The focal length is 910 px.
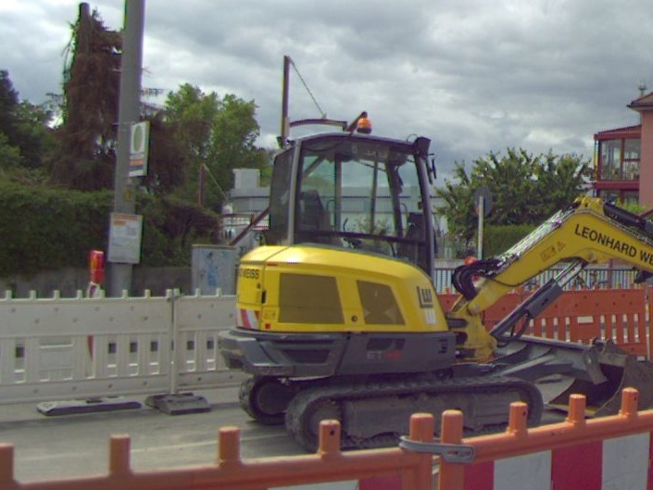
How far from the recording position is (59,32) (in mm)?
20107

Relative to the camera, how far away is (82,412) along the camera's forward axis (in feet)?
29.1

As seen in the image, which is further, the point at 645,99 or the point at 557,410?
the point at 645,99

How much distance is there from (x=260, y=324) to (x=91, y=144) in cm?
1278

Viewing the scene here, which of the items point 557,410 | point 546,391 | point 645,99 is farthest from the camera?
point 645,99

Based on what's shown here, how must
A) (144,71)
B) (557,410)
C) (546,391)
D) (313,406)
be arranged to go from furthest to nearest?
1. (144,71)
2. (546,391)
3. (557,410)
4. (313,406)

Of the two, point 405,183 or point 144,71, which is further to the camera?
point 144,71

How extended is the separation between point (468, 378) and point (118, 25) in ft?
39.2

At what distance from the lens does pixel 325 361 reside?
713 cm

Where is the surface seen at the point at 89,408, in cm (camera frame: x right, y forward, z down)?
(-214, 890, 146)

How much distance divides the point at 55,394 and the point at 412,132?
4.07 meters

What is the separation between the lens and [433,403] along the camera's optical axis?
24.2ft

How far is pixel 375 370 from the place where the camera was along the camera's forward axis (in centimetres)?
765

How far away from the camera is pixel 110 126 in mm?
19336

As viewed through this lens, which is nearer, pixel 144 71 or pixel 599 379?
pixel 599 379

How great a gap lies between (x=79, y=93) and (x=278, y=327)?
45.7 ft

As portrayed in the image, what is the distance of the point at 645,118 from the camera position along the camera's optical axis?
37.1 meters

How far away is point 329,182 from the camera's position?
871cm

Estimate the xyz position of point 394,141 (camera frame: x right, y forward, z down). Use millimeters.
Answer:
(605, 7968, -869)

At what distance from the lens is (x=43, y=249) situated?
17.0 m

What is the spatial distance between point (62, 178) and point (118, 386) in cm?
1130

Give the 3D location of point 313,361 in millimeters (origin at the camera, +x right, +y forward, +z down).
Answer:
(-78, 7095, 861)

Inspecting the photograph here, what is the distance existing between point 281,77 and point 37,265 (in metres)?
6.12
